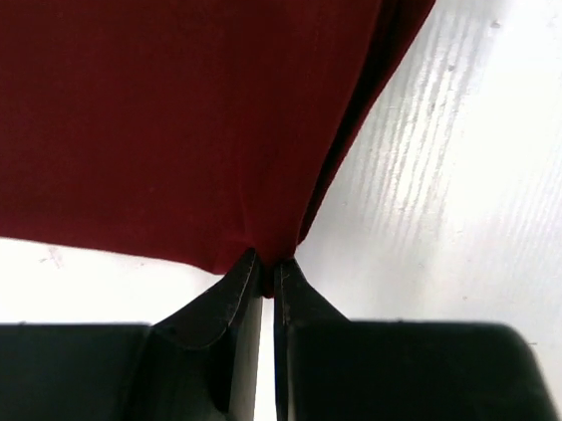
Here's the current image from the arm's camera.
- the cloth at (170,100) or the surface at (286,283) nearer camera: surface at (286,283)
